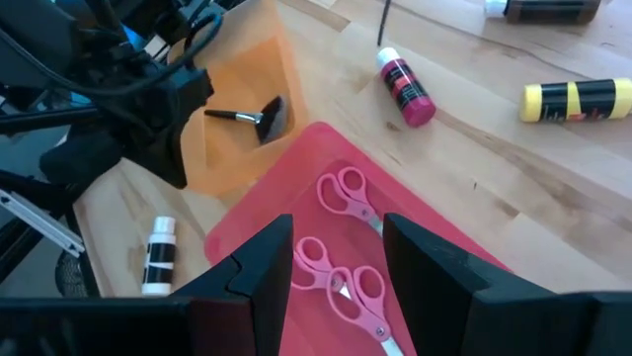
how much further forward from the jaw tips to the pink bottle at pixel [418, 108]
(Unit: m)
0.238 m
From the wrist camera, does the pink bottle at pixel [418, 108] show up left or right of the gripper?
Right
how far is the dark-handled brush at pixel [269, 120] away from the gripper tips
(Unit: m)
0.338 m
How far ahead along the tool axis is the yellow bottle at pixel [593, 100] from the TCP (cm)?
17.8 cm
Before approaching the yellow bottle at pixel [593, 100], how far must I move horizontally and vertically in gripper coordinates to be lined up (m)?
Right by 0.224 m, then up by 0.021 m
